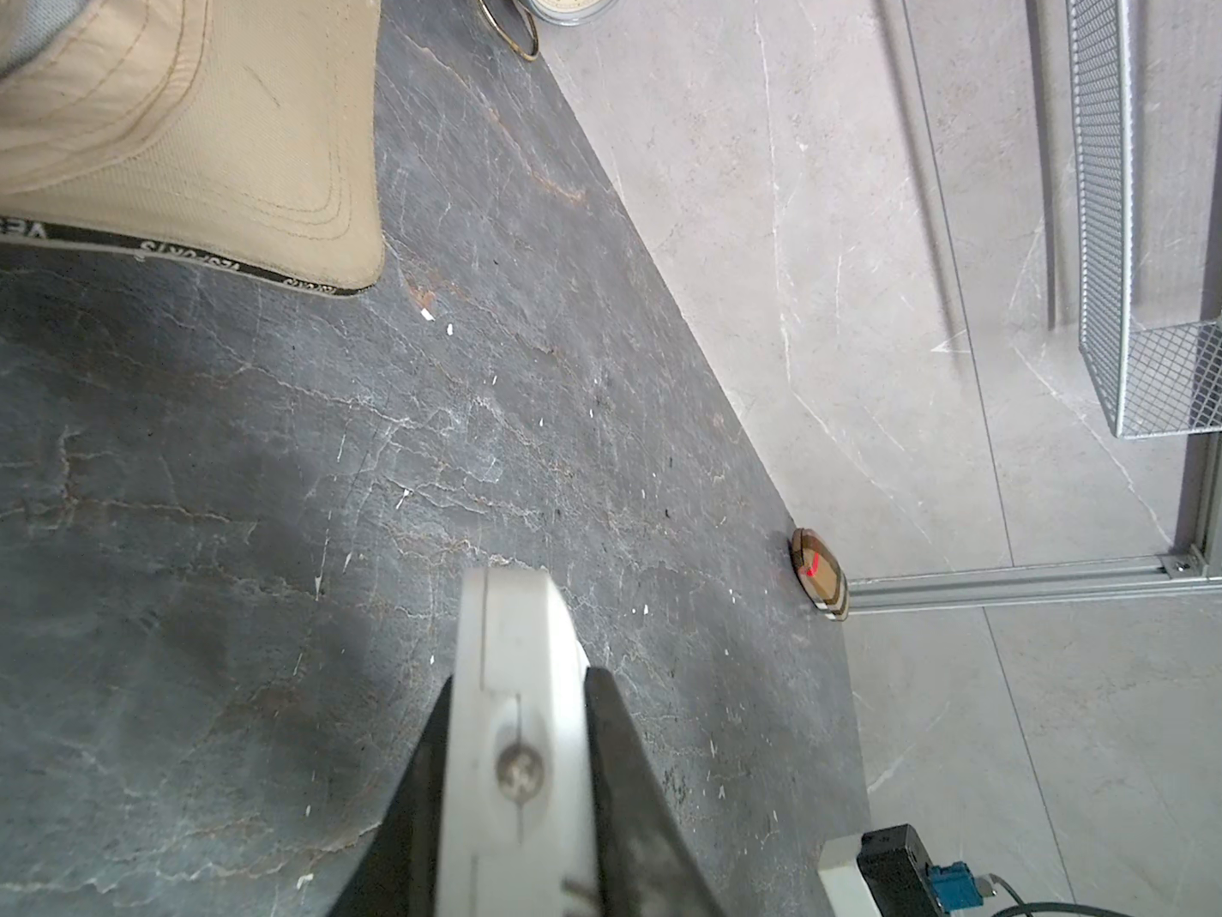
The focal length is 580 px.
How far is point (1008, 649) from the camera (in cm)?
77.8
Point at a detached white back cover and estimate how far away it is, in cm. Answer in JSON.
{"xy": [517, 850], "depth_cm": 6.0}
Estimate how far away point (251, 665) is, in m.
0.153
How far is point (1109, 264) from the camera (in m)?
0.400
